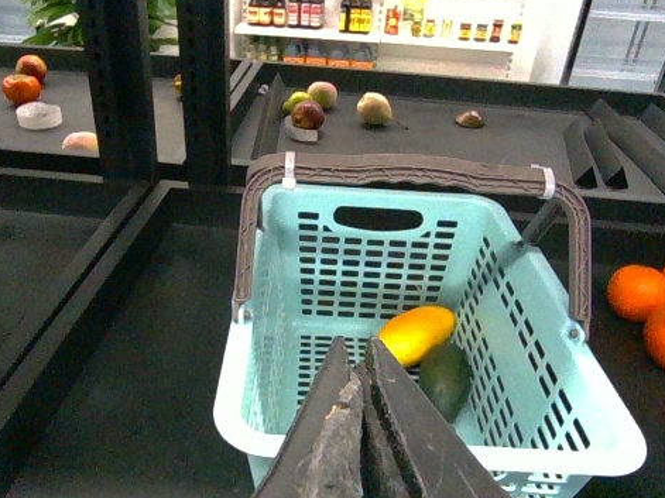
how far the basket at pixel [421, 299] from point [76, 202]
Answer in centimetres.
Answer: Approx. 60.4 centimetres.
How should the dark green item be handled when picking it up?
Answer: Grip it gently around its middle so it isn't bruised or dropped.
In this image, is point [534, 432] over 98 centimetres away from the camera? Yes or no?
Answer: No.
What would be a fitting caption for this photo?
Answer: Gripper reaching into a shopping basket
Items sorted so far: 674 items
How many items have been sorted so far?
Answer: So far, 674 items have been sorted.
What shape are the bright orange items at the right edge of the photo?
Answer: Round, like balls
